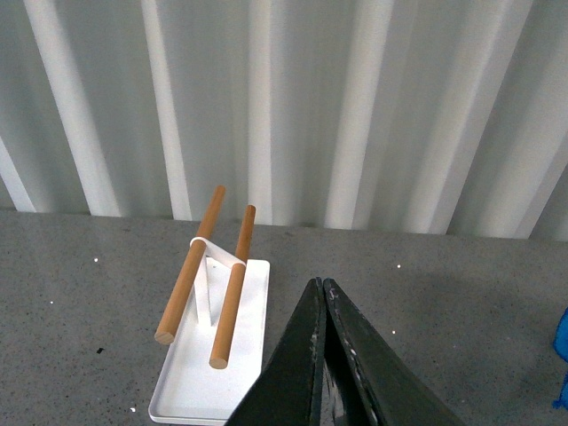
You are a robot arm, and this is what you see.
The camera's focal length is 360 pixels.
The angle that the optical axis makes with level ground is 30°.
